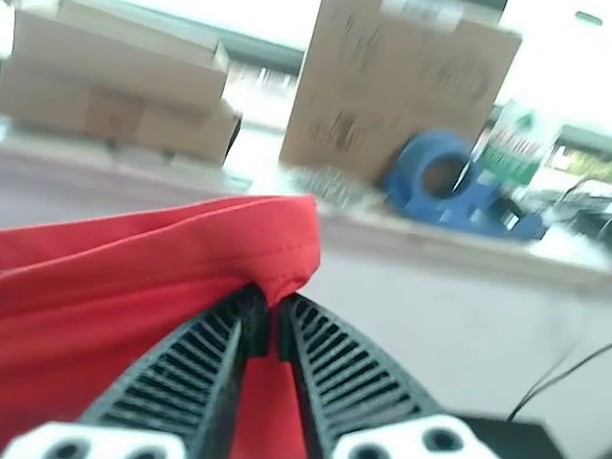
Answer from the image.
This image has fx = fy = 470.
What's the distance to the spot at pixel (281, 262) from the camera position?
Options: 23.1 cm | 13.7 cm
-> 13.7 cm
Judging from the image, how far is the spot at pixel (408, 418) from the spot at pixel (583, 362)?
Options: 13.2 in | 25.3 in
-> 25.3 in
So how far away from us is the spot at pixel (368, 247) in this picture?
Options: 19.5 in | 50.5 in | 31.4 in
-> 19.5 in
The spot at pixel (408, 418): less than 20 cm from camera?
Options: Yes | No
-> Yes
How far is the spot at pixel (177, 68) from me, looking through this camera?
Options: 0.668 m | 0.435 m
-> 0.435 m
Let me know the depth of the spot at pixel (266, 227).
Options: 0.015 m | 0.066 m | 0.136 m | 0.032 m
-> 0.136 m
